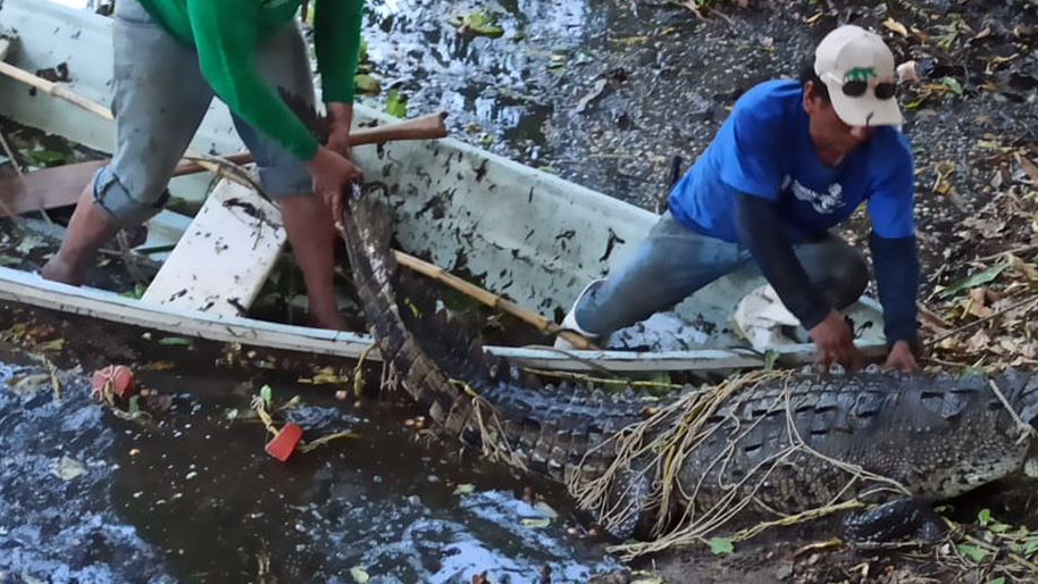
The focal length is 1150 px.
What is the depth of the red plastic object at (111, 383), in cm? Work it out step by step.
Opposite edges: (90, 381), (132, 381)
Physical span ~ 13.7 cm
Apparent span = 132 - 90 = 42 px
Distance from the camera = focal length * physical span / apparent span = 1150 * 13.7 / 42 = 375.1 cm
